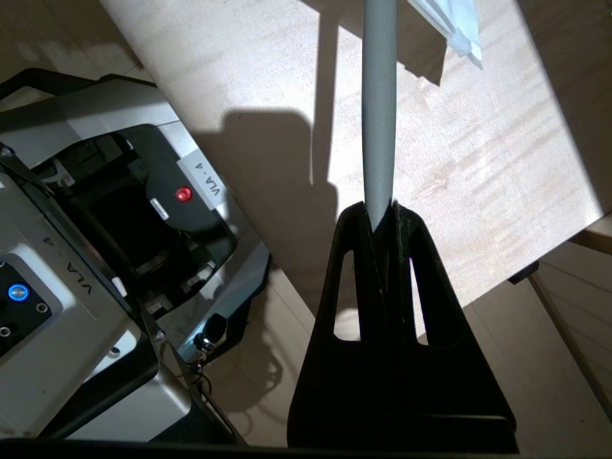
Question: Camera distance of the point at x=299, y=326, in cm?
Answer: About 110.1 cm.

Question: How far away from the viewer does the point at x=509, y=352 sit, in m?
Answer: Roughly 1.163 m from the viewpoint.

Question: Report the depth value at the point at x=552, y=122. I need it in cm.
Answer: About 25.4 cm from the camera.

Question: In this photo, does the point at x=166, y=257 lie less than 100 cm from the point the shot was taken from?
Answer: Yes

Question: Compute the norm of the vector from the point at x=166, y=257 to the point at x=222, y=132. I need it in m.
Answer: That's roughly 0.643 m.

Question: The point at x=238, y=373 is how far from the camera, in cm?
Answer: 111.5 cm.

